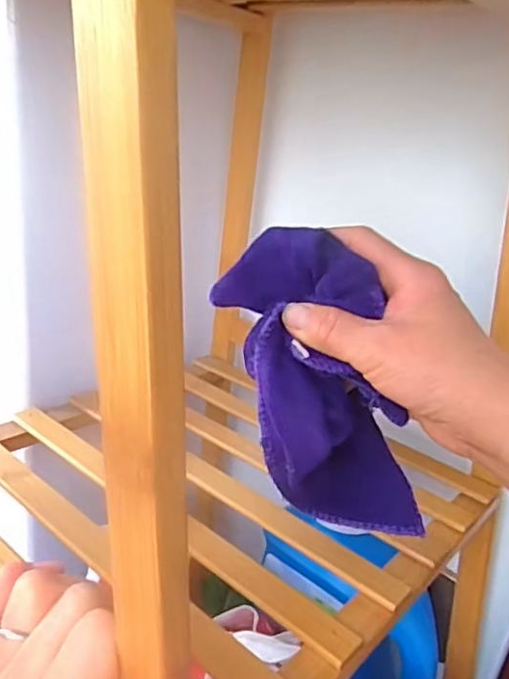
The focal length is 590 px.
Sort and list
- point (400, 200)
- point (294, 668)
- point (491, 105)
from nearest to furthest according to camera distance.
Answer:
point (294, 668) < point (491, 105) < point (400, 200)

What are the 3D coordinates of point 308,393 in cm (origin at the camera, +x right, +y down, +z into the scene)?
(2.7, 2.7, 29.8)

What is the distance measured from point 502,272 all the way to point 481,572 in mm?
221

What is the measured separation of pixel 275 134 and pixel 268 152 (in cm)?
1.6

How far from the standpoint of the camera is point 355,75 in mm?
460

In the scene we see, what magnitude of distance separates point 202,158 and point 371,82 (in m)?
0.151

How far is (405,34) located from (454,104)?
6.3cm

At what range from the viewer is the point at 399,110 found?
1.451ft

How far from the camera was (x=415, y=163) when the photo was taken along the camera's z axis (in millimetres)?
443

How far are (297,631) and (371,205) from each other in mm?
326

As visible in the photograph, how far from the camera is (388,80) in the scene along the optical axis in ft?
1.450

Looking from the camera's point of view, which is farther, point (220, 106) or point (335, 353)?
point (220, 106)

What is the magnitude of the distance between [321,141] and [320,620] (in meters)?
0.367

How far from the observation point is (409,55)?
425 mm

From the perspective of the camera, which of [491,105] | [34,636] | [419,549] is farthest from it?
[491,105]

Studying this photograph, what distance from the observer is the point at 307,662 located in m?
0.260

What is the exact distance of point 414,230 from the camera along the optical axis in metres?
0.456

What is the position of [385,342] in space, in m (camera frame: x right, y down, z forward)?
(0.057, 0.002, 0.262)

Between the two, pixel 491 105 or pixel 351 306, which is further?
pixel 491 105

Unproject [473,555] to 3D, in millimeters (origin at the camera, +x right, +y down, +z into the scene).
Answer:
(164, 161, 436)

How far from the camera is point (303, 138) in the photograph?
0.504m

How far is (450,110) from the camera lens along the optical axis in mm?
412
